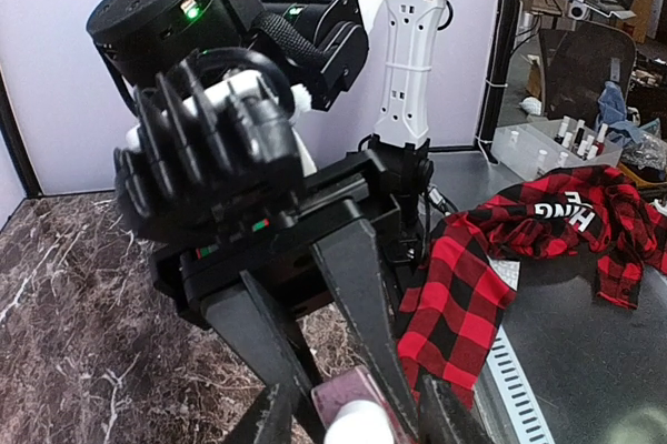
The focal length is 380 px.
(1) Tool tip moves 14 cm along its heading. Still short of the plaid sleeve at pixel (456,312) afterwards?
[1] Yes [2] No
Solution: 1
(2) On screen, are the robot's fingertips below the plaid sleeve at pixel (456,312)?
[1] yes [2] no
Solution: 1
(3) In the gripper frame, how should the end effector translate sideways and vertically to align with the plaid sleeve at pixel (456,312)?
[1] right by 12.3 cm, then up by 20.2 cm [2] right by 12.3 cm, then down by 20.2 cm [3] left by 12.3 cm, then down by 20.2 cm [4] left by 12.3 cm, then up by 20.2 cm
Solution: 2
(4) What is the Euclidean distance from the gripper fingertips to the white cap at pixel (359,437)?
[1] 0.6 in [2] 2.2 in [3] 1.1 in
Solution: 1
